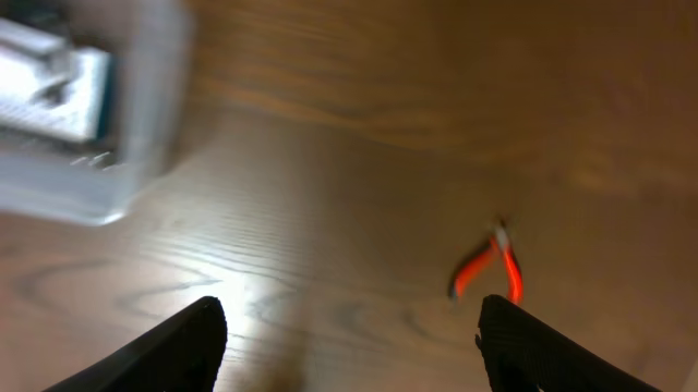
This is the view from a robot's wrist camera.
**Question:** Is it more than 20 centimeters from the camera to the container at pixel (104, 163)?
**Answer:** yes

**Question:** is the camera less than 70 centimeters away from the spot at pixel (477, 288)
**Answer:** yes

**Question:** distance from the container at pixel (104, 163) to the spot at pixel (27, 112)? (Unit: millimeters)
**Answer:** about 68 millimeters

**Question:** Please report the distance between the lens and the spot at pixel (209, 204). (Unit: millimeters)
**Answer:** about 357 millimeters

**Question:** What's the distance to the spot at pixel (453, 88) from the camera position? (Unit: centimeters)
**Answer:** about 35.0 centimeters

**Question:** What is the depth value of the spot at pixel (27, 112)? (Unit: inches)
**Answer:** about 11.8 inches

